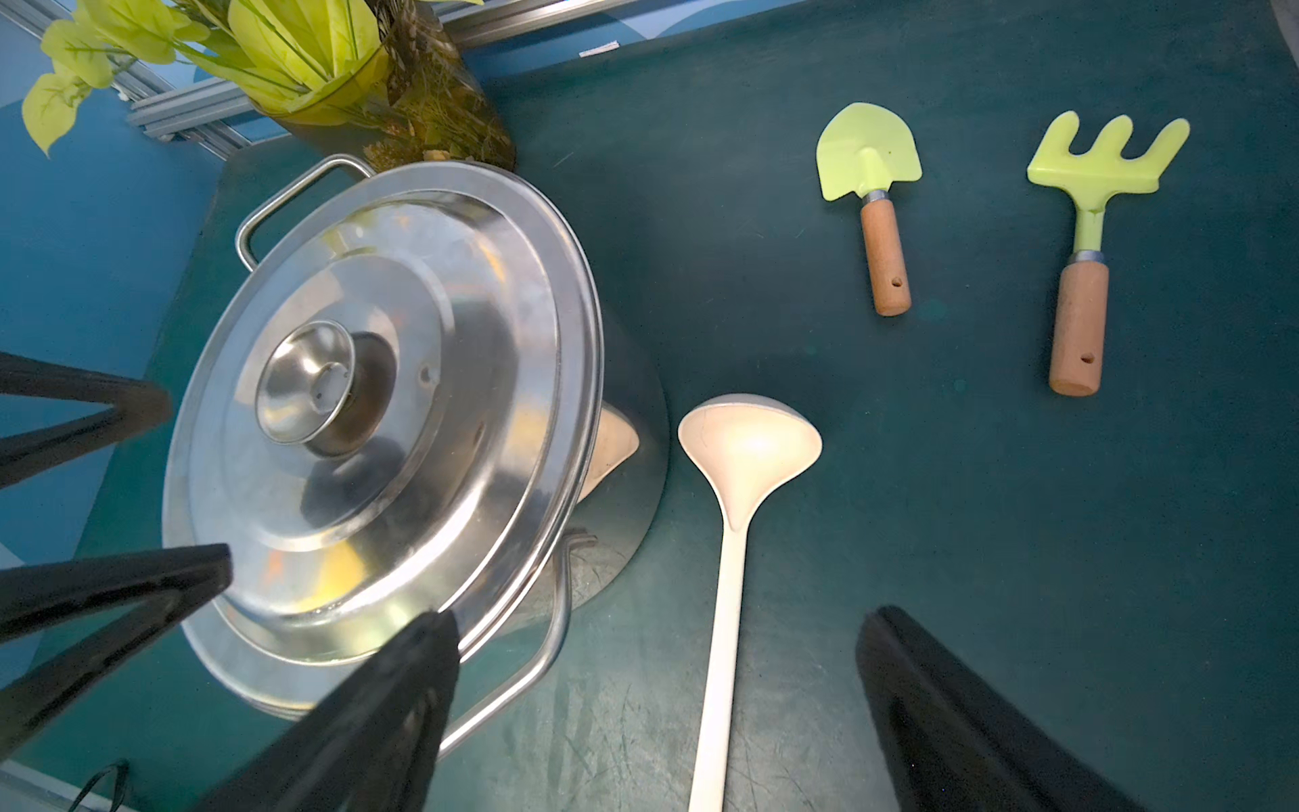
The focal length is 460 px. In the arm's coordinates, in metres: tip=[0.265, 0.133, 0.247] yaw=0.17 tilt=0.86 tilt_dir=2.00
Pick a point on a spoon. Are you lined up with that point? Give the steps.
Spoon: at (751, 441)
Where the gripper would land if lowered straight down: (752, 594)
Offset right in the picture ≈ 0.009 m
Offset up in the picture ≈ 0.090 m
Picture right, in the arm's axes = (cos(yaw), sin(yaw)) = (cos(0.17), sin(0.17)) = (0.986, 0.169)
Picture up, in the arm's axes = (-sin(yaw), cos(yaw)) = (-0.169, 0.986)
Move = offset right * picture right + offset up * picture up = 0.009 * (0.986, 0.169) + 0.090 * (-0.169, 0.986) = (-0.006, 0.090) m
Goal = tip + move = (0.265, 0.133) + (-0.006, 0.090) = (0.259, 0.223) m
Distance to move = sqrt((-0.006)^2 + 0.090^2) = 0.090 m
Lined up (within 0.02 m)? 0.090 >= 0.02, so no
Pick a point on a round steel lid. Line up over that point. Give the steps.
Round steel lid: at (385, 424)
Where the gripper would land if lowered straight down: (752, 594)
Offset right in the picture ≈ -0.131 m
Offset up in the picture ≈ 0.067 m
Picture right, in the arm's axes = (cos(yaw), sin(yaw)) = (cos(0.17), sin(0.17)) = (0.986, 0.169)
Picture up, in the arm's axes = (-sin(yaw), cos(yaw)) = (-0.169, 0.986)
Move = offset right * picture right + offset up * picture up = -0.131 * (0.986, 0.169) + 0.067 * (-0.169, 0.986) = (-0.140, 0.044) m
Goal = tip + move = (0.265, 0.133) + (-0.140, 0.044) = (0.125, 0.177) m
Distance to move = sqrt((-0.140)^2 + 0.044^2) = 0.147 m
Lined up to begin with (within 0.02 m)? 0.147 >= 0.02, so no
